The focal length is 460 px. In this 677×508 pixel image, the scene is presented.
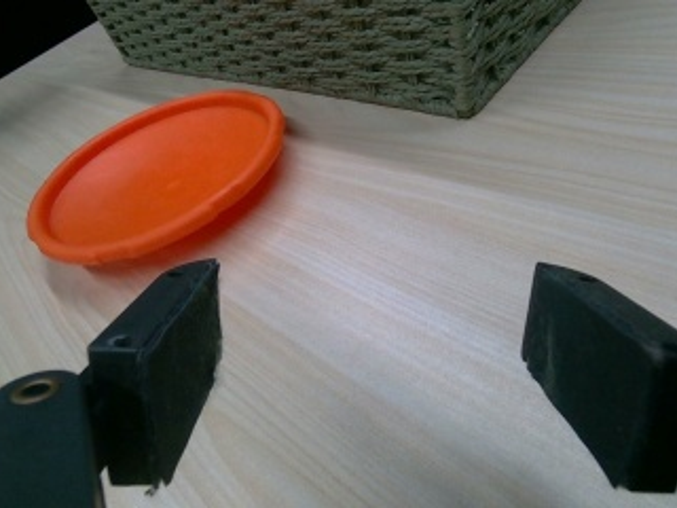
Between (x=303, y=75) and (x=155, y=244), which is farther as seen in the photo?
(x=303, y=75)

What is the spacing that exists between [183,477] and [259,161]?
0.14m

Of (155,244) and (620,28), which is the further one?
(620,28)

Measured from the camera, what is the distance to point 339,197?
0.725 feet

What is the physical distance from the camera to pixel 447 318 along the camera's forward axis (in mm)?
161

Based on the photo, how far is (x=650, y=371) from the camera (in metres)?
0.07

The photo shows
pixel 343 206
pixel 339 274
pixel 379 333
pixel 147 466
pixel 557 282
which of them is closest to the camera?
pixel 147 466

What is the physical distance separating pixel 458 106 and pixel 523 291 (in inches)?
4.36

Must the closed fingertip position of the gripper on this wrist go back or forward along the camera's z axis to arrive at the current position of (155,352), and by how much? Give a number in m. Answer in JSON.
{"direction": "back", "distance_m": 0.046}

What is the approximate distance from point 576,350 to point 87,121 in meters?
0.41

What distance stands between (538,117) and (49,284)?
0.26m

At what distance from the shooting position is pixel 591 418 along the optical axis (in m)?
0.08

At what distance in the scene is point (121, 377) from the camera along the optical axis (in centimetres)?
6.4

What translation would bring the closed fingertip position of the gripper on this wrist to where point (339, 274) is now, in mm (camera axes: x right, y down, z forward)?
(-6, 2, 76)

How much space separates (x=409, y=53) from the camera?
22.8 cm

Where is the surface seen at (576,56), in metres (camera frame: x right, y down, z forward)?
(0.126, -0.104, 0.244)

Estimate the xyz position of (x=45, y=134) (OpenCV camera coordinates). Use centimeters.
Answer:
(-25.6, -10.4, 39.3)

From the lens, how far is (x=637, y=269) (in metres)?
0.15

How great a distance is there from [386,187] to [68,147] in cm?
28.1

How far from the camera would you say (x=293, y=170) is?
24.7cm

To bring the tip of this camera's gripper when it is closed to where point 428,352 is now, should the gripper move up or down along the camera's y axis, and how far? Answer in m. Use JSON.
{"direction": "down", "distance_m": 0.026}

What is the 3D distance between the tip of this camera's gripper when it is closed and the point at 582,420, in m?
0.05

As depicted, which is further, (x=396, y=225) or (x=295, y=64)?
(x=295, y=64)

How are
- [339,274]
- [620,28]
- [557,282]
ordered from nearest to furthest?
[557,282] → [339,274] → [620,28]

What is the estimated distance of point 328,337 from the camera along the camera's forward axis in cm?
17.0

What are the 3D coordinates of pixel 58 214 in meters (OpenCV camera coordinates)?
(-0.157, -0.022, 0.253)

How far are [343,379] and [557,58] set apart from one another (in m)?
0.21
